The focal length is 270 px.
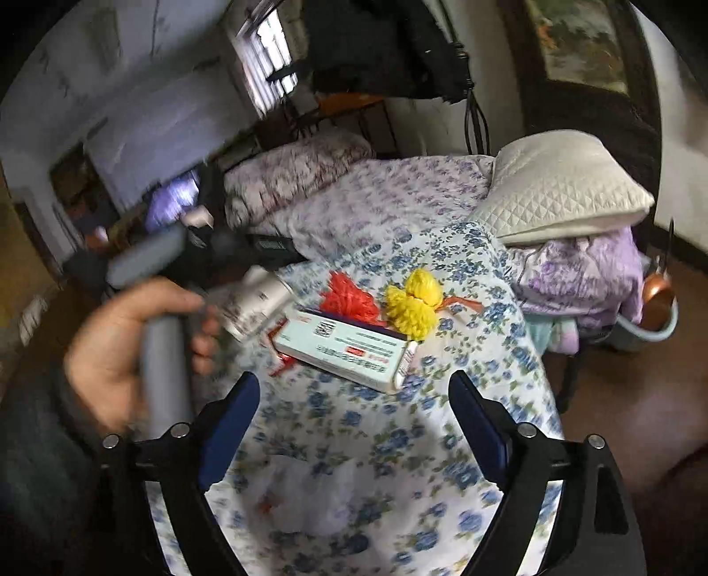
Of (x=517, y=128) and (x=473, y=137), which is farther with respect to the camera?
(x=473, y=137)

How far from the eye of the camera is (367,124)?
1465 mm

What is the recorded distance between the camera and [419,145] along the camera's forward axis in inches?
52.87

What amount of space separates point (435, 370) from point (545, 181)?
42.3 centimetres

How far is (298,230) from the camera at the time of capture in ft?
3.040

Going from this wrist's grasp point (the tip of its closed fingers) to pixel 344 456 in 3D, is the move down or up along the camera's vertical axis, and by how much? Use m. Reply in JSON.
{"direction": "down", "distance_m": 0.070}

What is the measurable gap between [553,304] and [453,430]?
322 millimetres

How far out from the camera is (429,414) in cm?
17.0

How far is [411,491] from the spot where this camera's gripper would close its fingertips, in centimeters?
8.6

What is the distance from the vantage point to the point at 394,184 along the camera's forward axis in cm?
104.6

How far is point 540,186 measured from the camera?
0.368 m

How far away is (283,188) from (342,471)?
120.9 cm

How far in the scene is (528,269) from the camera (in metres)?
0.370

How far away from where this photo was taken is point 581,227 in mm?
309

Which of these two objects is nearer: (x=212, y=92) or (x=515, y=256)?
(x=515, y=256)

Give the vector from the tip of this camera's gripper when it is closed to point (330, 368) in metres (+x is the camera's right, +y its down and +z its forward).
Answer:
(-0.020, 0.015, 0.075)

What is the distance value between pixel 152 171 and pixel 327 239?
2841mm

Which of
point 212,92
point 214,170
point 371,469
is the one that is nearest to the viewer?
point 371,469

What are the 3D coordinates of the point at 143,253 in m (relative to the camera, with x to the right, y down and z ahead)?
(-0.136, -0.031, 0.135)

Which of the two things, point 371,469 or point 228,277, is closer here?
point 371,469

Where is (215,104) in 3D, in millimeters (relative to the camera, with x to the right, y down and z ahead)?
(-1636, -2304, 2246)

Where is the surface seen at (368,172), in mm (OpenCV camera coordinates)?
(65, -630, 1227)

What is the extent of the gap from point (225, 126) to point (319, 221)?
109.72 inches

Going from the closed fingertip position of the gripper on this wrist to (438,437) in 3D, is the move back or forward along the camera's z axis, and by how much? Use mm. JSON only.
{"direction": "forward", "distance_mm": 27}

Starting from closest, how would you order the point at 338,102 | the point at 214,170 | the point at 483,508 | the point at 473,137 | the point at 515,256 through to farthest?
the point at 483,508, the point at 214,170, the point at 515,256, the point at 473,137, the point at 338,102

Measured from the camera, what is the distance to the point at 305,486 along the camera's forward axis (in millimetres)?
157

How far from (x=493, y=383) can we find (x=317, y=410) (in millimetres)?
135
